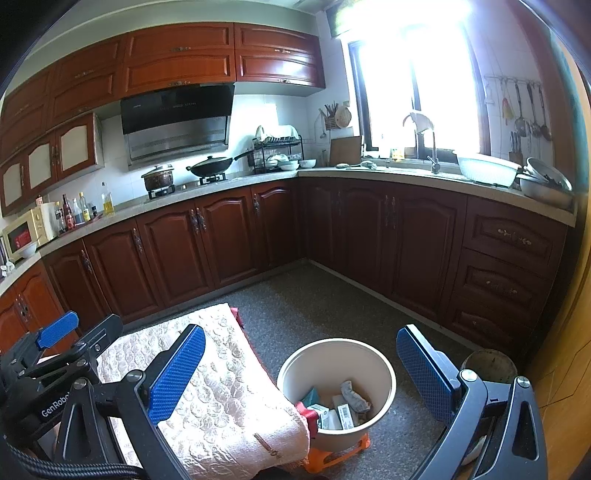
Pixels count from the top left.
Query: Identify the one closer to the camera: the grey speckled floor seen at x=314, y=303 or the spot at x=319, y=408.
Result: The spot at x=319, y=408
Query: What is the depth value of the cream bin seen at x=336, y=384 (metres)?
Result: 0.61 m
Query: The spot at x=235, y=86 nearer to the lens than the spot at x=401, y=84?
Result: No
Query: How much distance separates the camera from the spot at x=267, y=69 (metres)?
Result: 1.37 m
